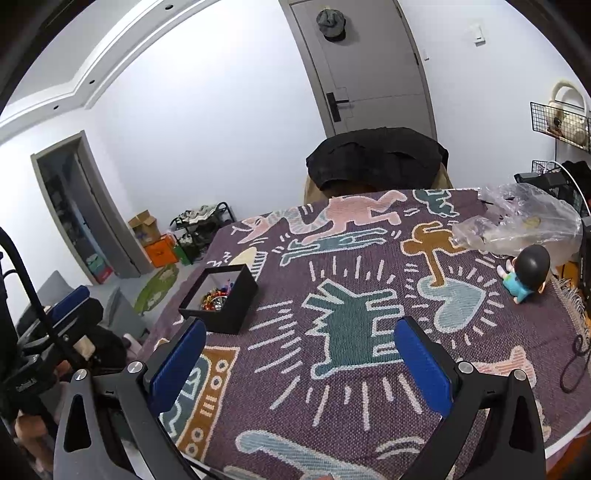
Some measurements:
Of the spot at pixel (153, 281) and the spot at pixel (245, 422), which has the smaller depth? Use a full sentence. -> Checking the spot at pixel (153, 281) against the spot at pixel (245, 422), the one with less depth is the spot at pixel (245, 422).
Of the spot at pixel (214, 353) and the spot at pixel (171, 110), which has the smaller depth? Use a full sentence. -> Checking the spot at pixel (214, 353) against the spot at pixel (171, 110), the one with less depth is the spot at pixel (214, 353).
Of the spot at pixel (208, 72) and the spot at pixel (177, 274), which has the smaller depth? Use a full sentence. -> Checking the spot at pixel (208, 72) against the spot at pixel (177, 274), the one with less depth is the spot at pixel (208, 72).
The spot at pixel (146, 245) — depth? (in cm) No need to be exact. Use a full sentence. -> The spot at pixel (146, 245) lies at roughly 231 cm from the camera.
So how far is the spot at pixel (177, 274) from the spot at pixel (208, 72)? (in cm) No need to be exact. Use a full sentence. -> The straight-line distance between the spot at pixel (177, 274) and the spot at pixel (208, 72) is 198 cm.
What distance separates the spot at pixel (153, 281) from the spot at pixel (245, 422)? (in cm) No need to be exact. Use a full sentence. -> The distance separating the spot at pixel (153, 281) and the spot at pixel (245, 422) is roughly 257 cm.
